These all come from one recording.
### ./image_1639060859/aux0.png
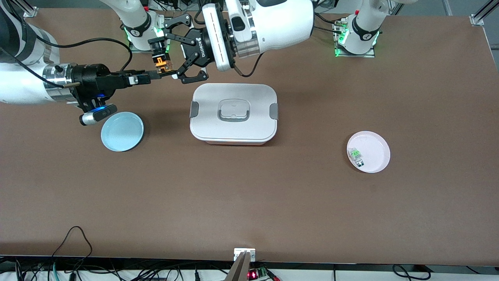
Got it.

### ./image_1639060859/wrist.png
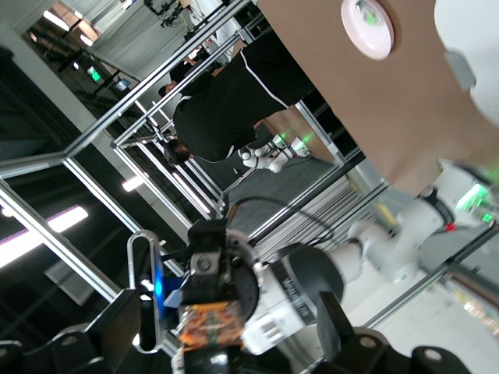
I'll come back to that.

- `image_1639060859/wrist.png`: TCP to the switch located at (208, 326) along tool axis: 9.3 centimetres
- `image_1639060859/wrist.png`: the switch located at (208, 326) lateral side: left
